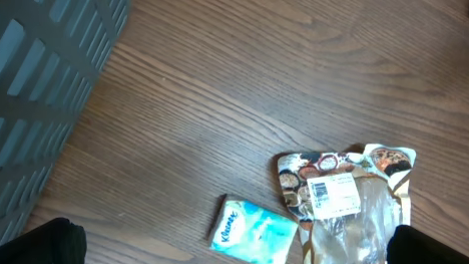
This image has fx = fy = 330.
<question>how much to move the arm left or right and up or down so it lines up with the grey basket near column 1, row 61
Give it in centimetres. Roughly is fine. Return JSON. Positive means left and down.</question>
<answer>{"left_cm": 9, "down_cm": -4}</answer>
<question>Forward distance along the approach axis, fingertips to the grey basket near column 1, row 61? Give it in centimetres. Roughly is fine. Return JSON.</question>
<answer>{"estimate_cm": 6}</answer>
